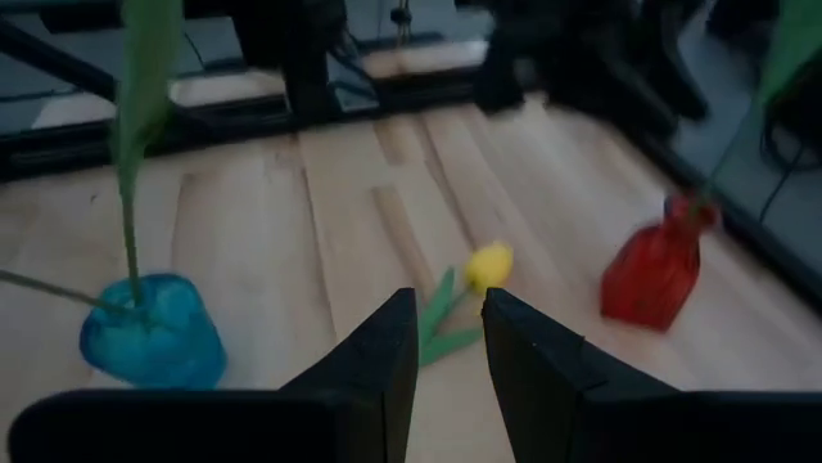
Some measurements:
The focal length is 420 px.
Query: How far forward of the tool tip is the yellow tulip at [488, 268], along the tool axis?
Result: roughly 8.8in
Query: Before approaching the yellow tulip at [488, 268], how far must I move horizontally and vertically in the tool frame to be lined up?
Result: 2.0in right, then 3.7in down
